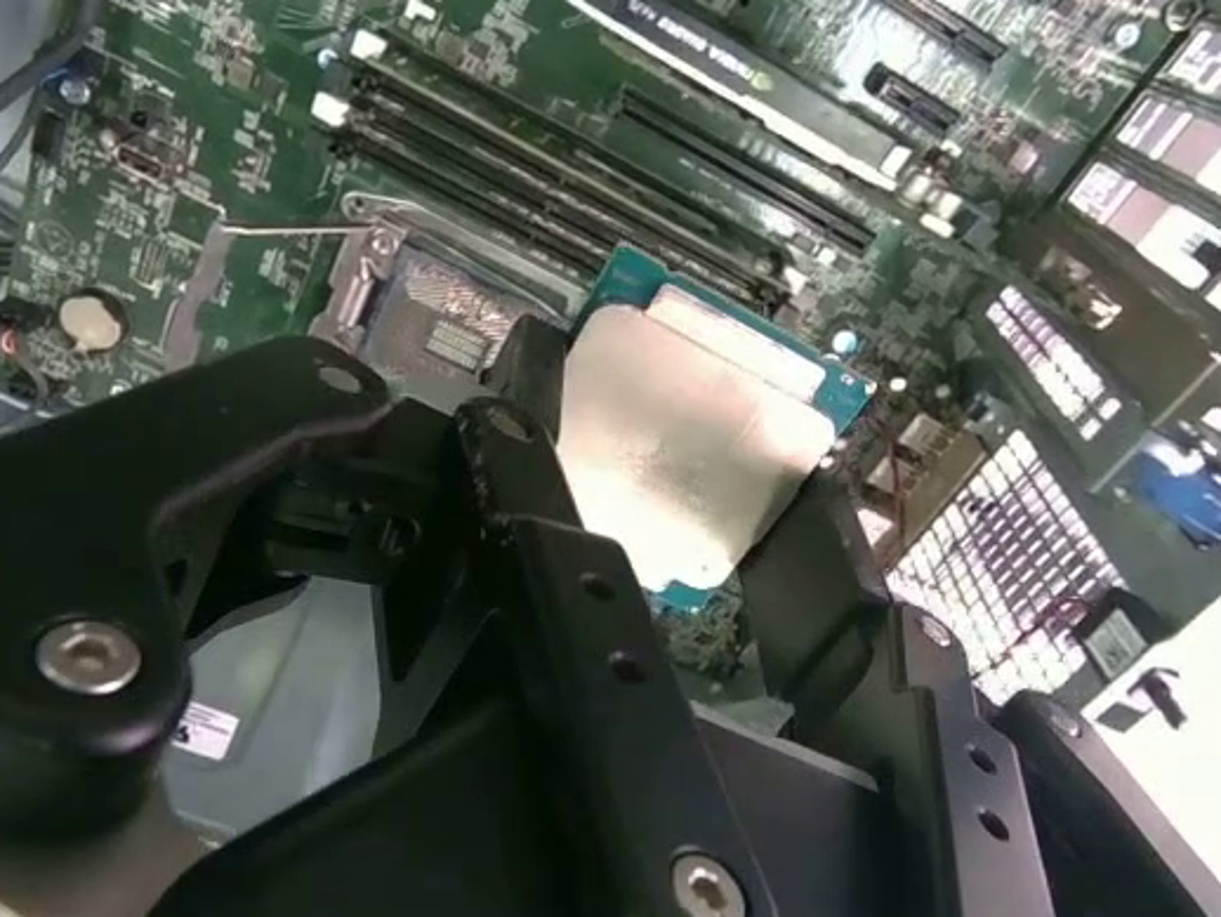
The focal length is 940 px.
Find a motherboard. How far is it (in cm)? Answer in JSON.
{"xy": [814, 116], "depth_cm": 21.3}
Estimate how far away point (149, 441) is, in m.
0.081
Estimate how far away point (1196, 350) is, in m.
0.206
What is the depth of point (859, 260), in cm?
30.1
